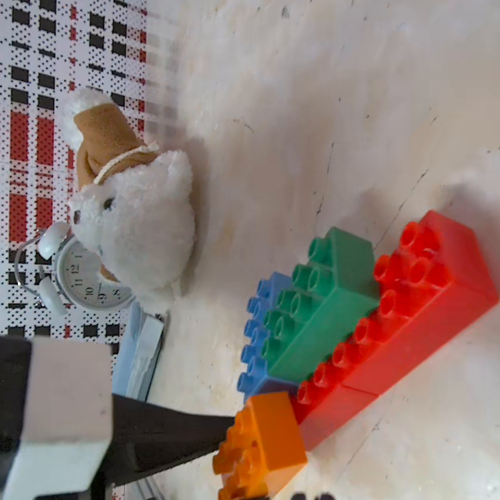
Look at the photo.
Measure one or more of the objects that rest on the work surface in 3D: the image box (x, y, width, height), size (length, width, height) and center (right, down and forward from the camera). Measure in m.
red toy block: [332, 211, 167, 184], [0.066, 0.031, 0.030], [0.058, 0.023, 0.140] m

